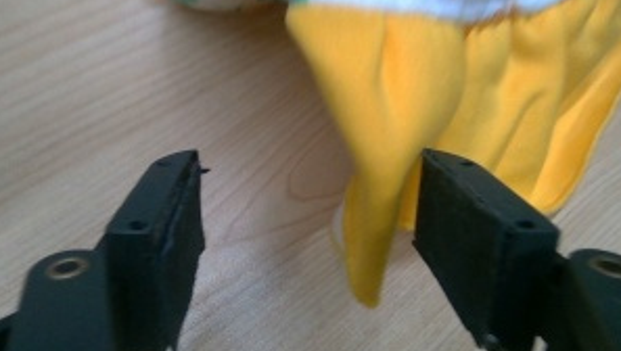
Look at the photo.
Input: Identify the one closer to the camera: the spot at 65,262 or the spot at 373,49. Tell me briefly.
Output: Looks like the spot at 65,262.
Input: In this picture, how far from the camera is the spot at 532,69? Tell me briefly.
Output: Around 16.3 cm.
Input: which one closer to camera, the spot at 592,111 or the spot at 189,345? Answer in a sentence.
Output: The spot at 189,345 is closer.
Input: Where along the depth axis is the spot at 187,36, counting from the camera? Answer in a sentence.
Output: The camera is 19.1 cm from the spot at 187,36.
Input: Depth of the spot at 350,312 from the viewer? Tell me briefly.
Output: About 14.5 cm from the camera.
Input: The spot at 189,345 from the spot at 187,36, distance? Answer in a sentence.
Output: It comes to 12.7 cm.
